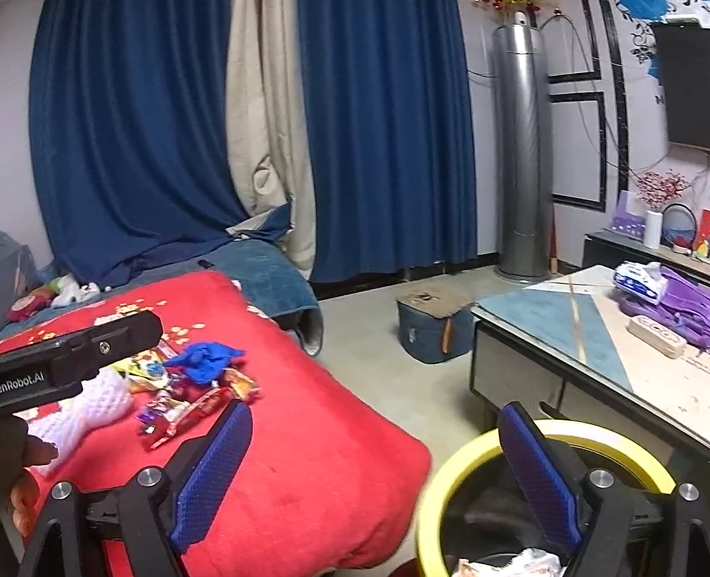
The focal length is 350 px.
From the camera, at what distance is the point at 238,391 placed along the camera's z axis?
0.326 metres

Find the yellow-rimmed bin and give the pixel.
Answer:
(492, 452)

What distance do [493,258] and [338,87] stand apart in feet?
5.338

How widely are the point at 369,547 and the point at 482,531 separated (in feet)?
0.707

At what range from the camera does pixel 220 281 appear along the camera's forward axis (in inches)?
27.36

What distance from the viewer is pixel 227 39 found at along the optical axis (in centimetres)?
139.3

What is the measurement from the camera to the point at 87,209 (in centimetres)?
132.5

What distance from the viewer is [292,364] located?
1.233 ft

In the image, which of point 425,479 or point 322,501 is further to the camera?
point 425,479

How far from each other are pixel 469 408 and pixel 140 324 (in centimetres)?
112.8

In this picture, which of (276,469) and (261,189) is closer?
(276,469)

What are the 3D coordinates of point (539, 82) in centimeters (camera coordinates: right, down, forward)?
(116.1, -137.5, 173.1)

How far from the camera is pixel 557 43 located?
1644 mm

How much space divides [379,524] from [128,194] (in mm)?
1843

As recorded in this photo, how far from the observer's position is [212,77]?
4.746ft

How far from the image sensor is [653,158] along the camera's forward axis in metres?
1.332

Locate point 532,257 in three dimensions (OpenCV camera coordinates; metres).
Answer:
(1.190, -0.229, 2.129)

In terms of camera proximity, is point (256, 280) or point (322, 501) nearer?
point (322, 501)
